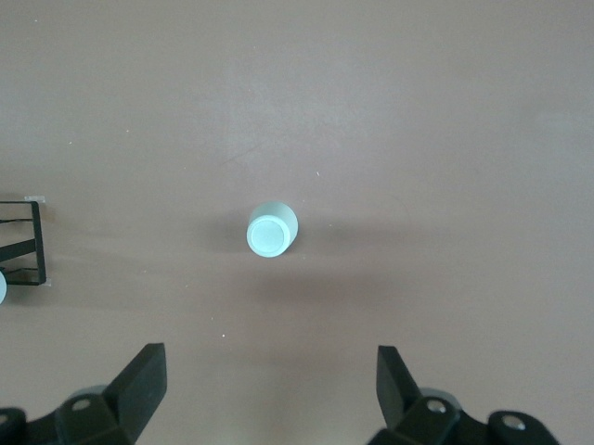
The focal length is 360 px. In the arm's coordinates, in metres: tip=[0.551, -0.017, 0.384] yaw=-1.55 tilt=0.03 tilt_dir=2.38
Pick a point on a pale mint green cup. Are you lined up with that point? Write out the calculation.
Pale mint green cup: pixel (271, 232)
Going straight down, the gripper lands at: (293, 235)
Offset right in the picture ≈ -0.028 m
Offset up in the picture ≈ 0.010 m
Picture right, in the arm's axes = (cos(yaw), sin(yaw)) = (cos(-1.55), sin(-1.55)) = (0.021, -1.000)
Picture up, in the arm's axes = (-sin(yaw), cos(yaw)) = (1.000, 0.021)
Move = offset right · picture right + offset up · picture up = -0.028 · (0.021, -1.000) + 0.010 · (1.000, 0.021) = (0.009, 0.028) m
Goal = tip + move = (0.551, -0.017) + (0.009, 0.028) = (0.560, 0.011) m
Length of the move = √(0.009² + 0.028²) = 0.029 m
Lined up (within 0.02 m)? 0.029 ≥ 0.02, so no
